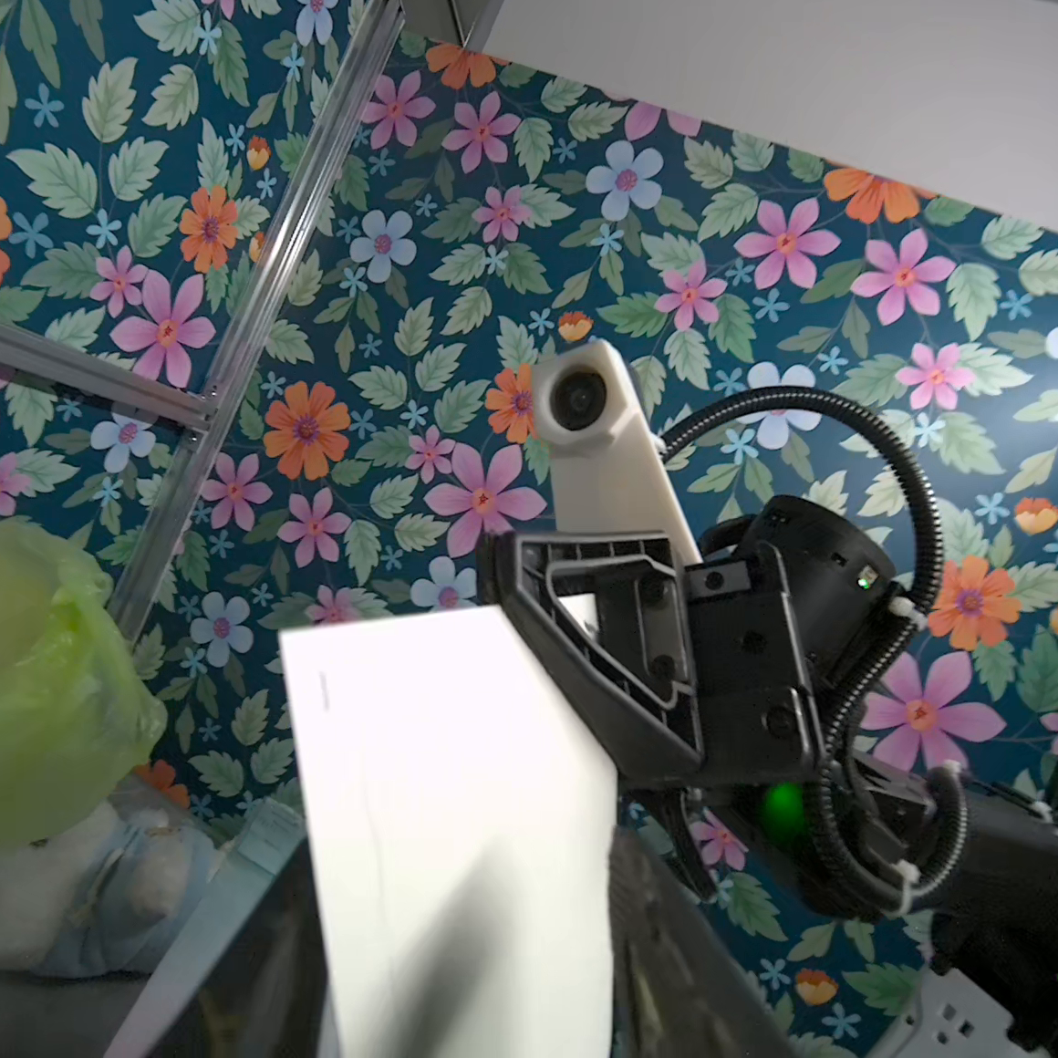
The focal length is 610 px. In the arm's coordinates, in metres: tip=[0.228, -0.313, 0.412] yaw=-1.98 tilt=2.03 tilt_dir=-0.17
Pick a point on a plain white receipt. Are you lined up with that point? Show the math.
Plain white receipt: pixel (451, 815)
Spot straight below the gripper: (465, 901)
Error right in the image ~ -0.007 m
Error up in the image ~ 0.004 m
Image right, in the arm's axes = (cos(yaw), sin(yaw)) = (cos(-1.98), sin(-1.98)) = (-0.398, -0.917)
Image up, in the arm's axes = (-sin(yaw), cos(yaw)) = (0.917, -0.398)
Move = error right * image right + error up * image up = -0.007 * (-0.398, -0.917) + 0.004 * (0.917, -0.398) = (0.006, 0.005) m
Target = tip + move = (0.228, -0.313) + (0.006, 0.005) = (0.234, -0.308) m
Distance to move = sqrt(0.006**2 + 0.005**2) = 0.008 m
Lined up (within 0.02 m)? 0.008 < 0.02, so yes
